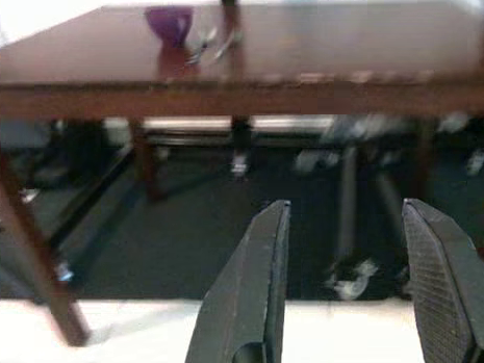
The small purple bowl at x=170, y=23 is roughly 7 centimeters across.
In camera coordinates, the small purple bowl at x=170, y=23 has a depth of 79 centimeters.
